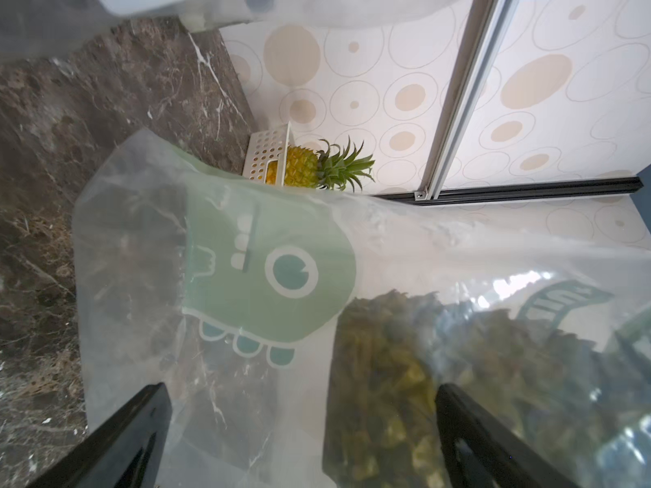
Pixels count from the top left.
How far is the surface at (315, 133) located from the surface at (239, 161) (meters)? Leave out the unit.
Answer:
0.255
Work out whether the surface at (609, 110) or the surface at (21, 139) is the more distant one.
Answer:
surface at (609, 110)
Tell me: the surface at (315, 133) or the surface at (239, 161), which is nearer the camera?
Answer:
surface at (239, 161)
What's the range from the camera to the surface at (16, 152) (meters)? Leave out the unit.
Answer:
0.140
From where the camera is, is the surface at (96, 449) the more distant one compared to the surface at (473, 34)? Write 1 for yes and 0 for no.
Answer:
0
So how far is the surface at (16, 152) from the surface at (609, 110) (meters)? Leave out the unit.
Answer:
0.921
